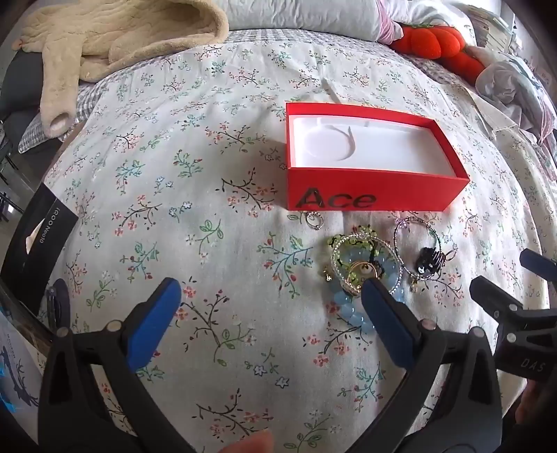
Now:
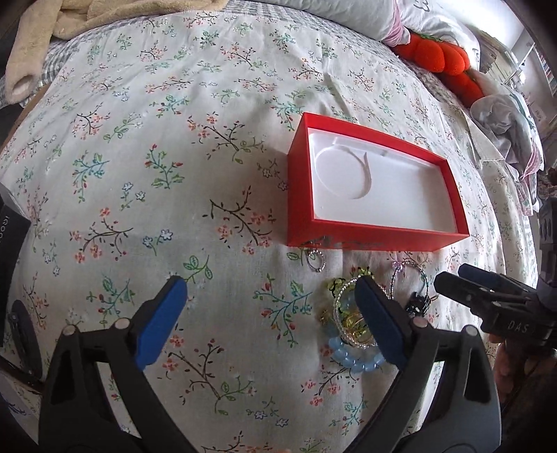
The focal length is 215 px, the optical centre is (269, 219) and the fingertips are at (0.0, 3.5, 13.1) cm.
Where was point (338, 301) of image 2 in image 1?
[336, 252]
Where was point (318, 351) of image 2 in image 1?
[323, 306]
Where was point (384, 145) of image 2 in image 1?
[365, 117]
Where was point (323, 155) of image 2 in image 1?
[310, 134]
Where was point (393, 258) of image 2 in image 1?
[395, 216]
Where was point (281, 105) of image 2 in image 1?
[279, 108]
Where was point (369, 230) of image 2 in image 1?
[351, 173]
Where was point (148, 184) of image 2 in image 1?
[175, 176]
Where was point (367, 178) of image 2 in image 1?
[352, 145]
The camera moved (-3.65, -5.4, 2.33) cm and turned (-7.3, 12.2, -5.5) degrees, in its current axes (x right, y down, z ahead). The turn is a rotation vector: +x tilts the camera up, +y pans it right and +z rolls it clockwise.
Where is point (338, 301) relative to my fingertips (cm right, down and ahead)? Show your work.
Match in image 1: (336, 252)
Lens distortion: small
With the camera's turn undone = (336, 252) rotated by (7.3, -12.2, 5.5) degrees = (286, 227)
Shift in y = 227 - 301 = -74 px
Pixels from centre = 227 - 219 = 8 px
Depth = (focal length × move down - pixels from centre × move ahead) / shift = (215 × (-5.4) - 8 × 2.33) / (-74) = (-1161 - 18.64) / (-74) = -1179.64 / (-74) = 15.9 cm
Right of the camera ≈ 5.6 cm
Down from the camera ≈ 6.6 cm
From the fingertips = (right, down, depth) - fingertips = (5.6, 6.6, 15.9) - (0.0, 3.5, 13.1) = (5.6, 3.1, 2.8) cm
Would closing now pinch that exact spot? no
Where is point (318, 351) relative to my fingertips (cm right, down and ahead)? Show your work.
Match in image 1: (323, 306)
Lens distortion: too large to triangulate
Depth ≈ 13.9 cm
Right of the camera ≈ 3.8 cm
Down from the camera ≈ 10.1 cm
From the fingertips = (right, down, depth) - fingertips = (3.8, 10.1, 13.9) - (0.0, 3.5, 13.1) = (3.8, 6.6, 0.8) cm
Would closing now pinch that exact spot? no
